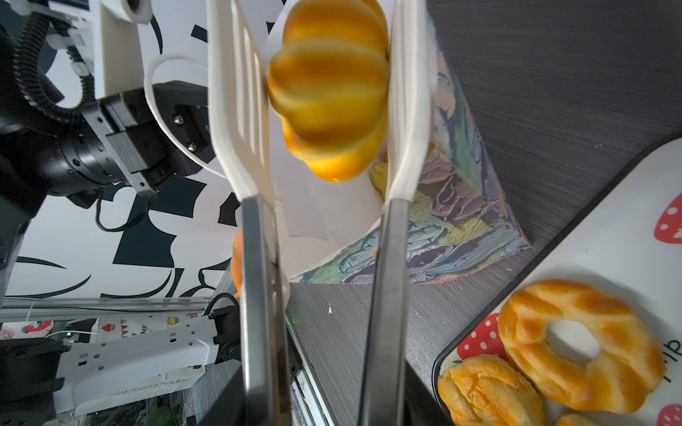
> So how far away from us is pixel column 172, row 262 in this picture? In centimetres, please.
67.9 cm.
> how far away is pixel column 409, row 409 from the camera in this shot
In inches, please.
I'd estimate 2.4 in.
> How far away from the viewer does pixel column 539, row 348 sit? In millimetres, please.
Around 232 mm.
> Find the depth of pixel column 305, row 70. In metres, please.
It's roughly 0.089 m from the lens.
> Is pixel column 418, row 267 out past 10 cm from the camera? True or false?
True
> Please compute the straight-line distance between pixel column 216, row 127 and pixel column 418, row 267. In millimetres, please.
Somewhere around 179 mm.
